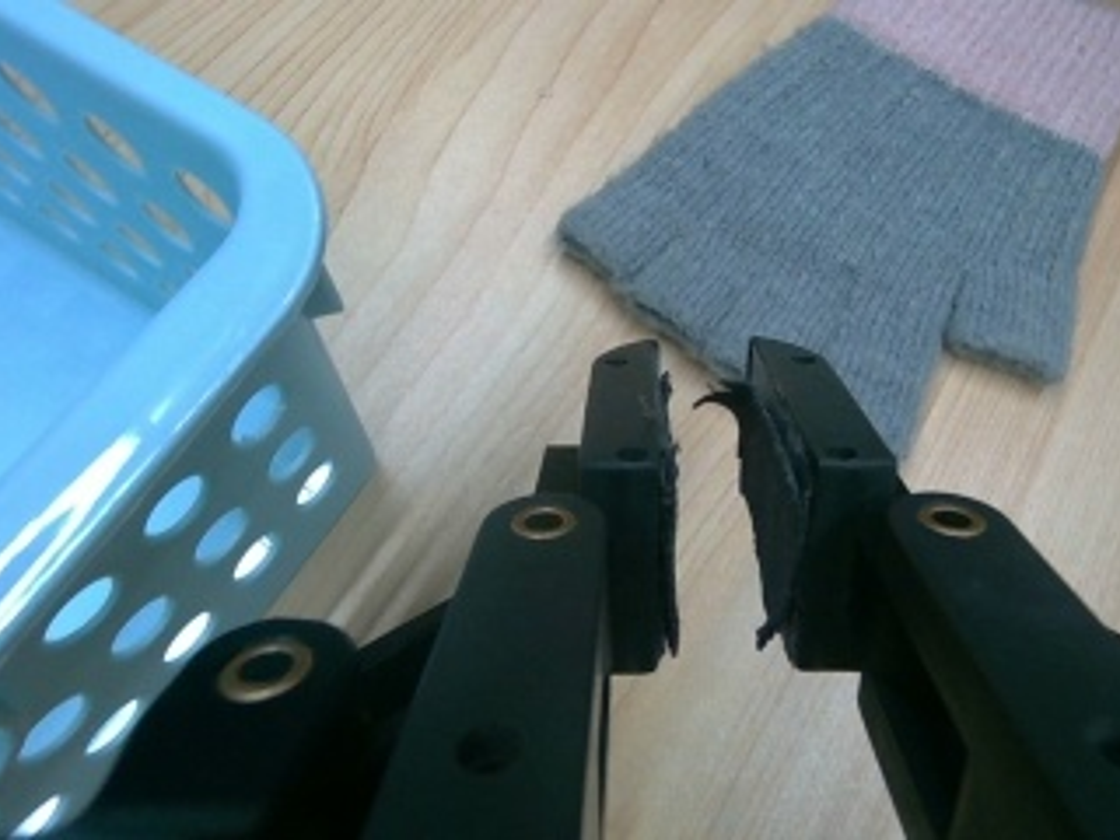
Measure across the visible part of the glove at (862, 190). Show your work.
Actual span ≈ 10.7 cm
Opposite edges: (665, 136), (1080, 251)
Span in the image = √((1080 − 665)² + (251 − 136)²) = 431 px
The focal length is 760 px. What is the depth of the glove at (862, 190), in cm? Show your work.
Depth = focal length × actual span / span in the image = 760 × 10.7 / 431 = 18.9 cm
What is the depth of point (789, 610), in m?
0.086
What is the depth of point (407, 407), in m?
0.159
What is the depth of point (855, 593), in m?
0.082
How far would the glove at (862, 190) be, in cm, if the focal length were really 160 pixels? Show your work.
Depth = focal length × actual span / span in the image = 160 × 10.7 / 431 = 4.0 cm
